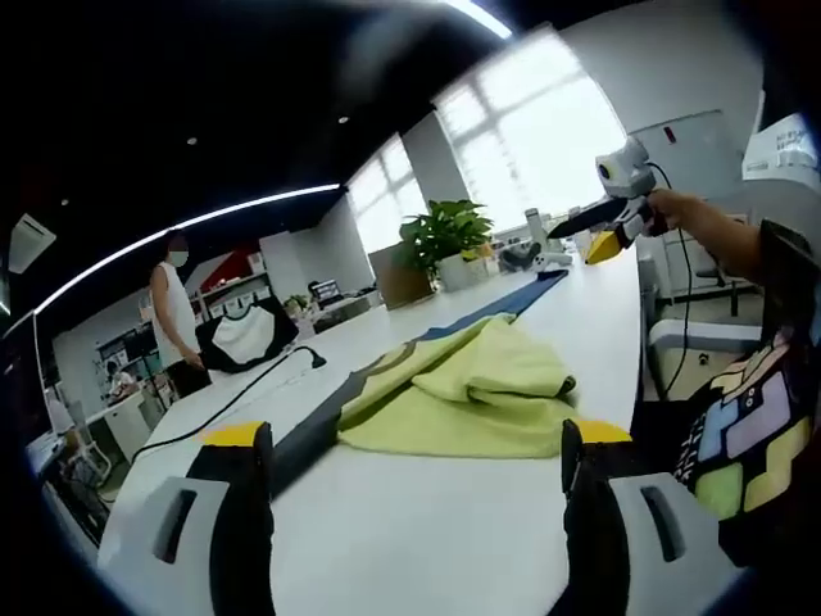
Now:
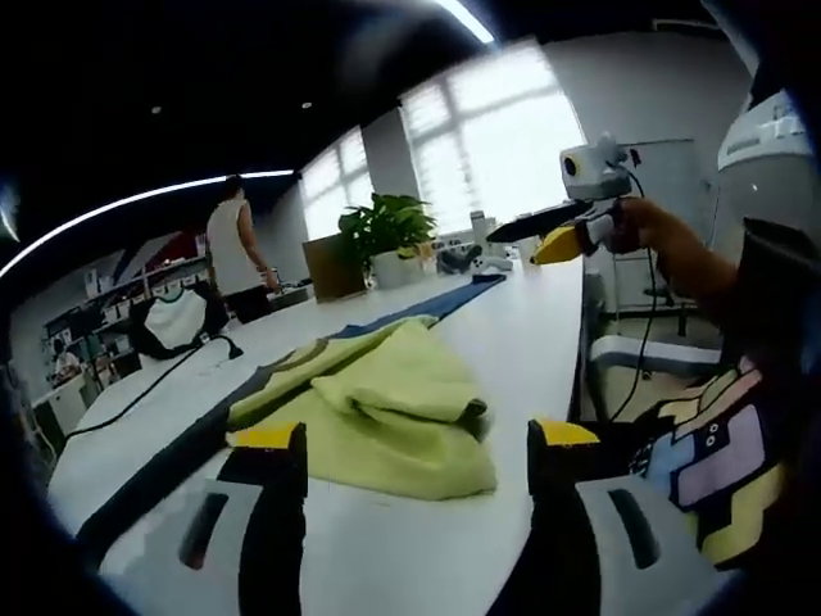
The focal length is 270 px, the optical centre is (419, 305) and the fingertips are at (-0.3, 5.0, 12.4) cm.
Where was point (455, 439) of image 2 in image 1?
[558, 409]
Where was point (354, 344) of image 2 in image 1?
[444, 344]
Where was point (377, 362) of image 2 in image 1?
[480, 355]
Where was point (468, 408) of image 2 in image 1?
[564, 385]
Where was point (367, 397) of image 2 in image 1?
[481, 383]
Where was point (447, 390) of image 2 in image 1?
[545, 372]
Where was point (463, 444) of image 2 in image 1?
[564, 412]
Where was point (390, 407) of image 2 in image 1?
[503, 389]
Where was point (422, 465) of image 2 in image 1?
[534, 432]
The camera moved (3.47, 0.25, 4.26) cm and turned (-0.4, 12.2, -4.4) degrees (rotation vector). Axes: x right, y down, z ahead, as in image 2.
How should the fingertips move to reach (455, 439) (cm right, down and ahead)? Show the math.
Match in image 1: (558, 409)
Lens distortion: too large to triangulate
Depth ≈ 13.7 cm
Right of the camera ≈ 2.0 cm
Down from the camera ≈ 7.5 cm
From the fingertips = (right, down, depth) - fingertips = (2.0, 7.5, 13.7) - (-0.3, 5.0, 12.4) = (2.3, 2.5, 1.3) cm
Between the fingers? no
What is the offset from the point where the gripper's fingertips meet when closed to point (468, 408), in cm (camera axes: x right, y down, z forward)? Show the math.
Match in image 1: (564, 385)
Lens distortion: too large to triangulate
Depth ≈ 16.4 cm
Right of the camera ≈ 3.2 cm
Down from the camera ≈ 6.7 cm
From the fingertips = (right, down, depth) - fingertips = (3.2, 6.7, 16.4) - (-0.3, 5.0, 12.4) = (3.5, 1.7, 4.0) cm
Between the fingers? no
